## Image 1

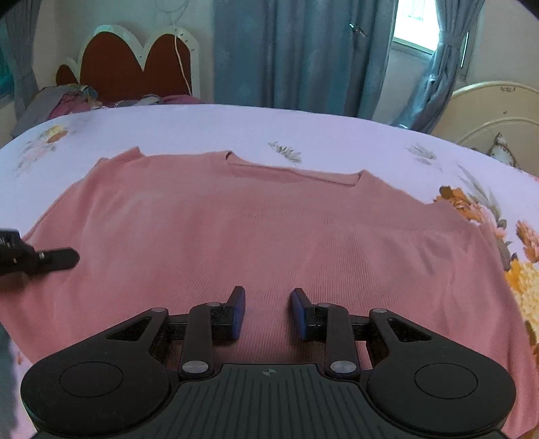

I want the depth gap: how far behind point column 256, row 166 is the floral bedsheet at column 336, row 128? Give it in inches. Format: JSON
{"answer_in": 4.0}
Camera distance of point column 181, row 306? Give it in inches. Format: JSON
{"answer_in": 5.4}
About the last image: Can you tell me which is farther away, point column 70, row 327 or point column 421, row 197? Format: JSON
{"answer": "point column 421, row 197"}
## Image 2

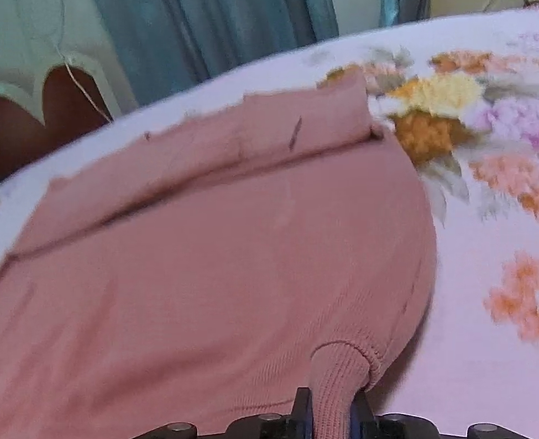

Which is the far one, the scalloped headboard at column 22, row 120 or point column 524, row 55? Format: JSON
{"answer": "scalloped headboard at column 22, row 120"}
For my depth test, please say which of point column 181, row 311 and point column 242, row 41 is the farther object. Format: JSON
{"answer": "point column 242, row 41"}
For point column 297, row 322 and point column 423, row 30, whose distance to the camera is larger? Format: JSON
{"answer": "point column 423, row 30"}
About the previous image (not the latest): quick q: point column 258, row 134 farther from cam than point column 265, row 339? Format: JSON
{"answer": true}
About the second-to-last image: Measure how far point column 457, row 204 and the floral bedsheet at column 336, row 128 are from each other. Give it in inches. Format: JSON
{"answer_in": 9.0}
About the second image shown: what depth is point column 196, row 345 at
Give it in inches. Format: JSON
{"answer_in": 9.4}
